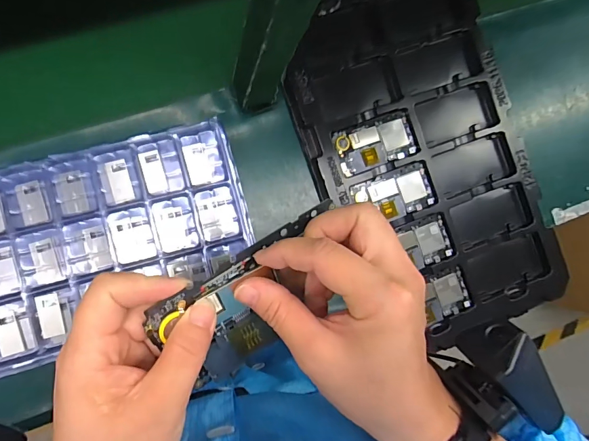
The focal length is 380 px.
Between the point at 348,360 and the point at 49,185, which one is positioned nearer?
the point at 348,360

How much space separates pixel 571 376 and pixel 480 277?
160.2 cm

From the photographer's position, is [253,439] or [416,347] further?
[253,439]

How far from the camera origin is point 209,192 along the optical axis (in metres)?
0.429

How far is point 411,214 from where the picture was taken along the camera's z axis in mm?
603

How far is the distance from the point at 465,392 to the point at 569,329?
171.9 cm

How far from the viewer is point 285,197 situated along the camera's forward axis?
56.6 centimetres

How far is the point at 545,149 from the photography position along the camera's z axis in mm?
695

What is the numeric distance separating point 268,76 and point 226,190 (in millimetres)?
139

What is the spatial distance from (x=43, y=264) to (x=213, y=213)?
188 mm

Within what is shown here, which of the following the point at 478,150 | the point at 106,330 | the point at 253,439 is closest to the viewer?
the point at 106,330

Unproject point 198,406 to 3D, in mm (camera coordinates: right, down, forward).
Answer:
(-80, 154, 315)

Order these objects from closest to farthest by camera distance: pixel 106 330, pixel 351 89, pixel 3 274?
pixel 106 330, pixel 3 274, pixel 351 89

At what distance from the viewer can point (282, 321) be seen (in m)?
0.197

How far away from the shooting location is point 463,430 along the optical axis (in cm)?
21.0

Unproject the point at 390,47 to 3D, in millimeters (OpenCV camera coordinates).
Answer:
(145, -264, 599)

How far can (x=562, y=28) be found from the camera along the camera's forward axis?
26.64 inches

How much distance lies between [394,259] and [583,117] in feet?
2.327

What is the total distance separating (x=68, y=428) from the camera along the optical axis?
16.4 centimetres

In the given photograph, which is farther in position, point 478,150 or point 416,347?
point 478,150

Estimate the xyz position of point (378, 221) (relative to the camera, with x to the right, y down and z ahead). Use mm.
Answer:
(42, 1, 199)

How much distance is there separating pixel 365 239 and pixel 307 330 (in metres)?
0.054

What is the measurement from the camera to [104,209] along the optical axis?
1.303ft
